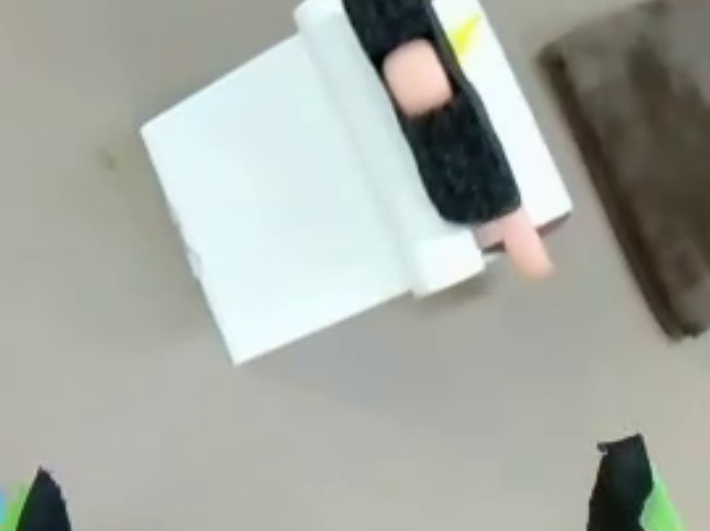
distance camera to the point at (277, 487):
368 mm
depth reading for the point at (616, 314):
450 mm
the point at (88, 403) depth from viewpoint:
344 mm
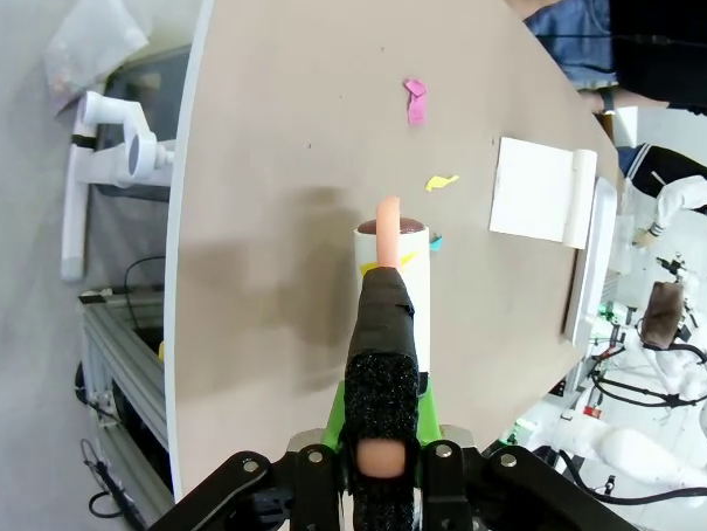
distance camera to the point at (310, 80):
233 mm
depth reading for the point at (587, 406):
2120 mm
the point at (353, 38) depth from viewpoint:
250 mm
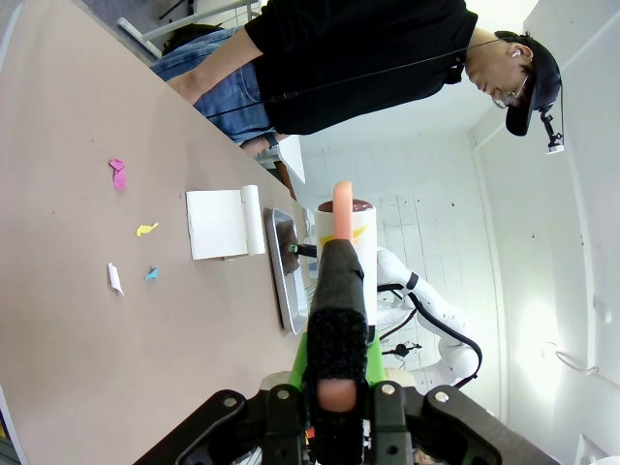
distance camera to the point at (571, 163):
1978 mm
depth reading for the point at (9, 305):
181 mm
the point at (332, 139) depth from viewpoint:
4387 mm
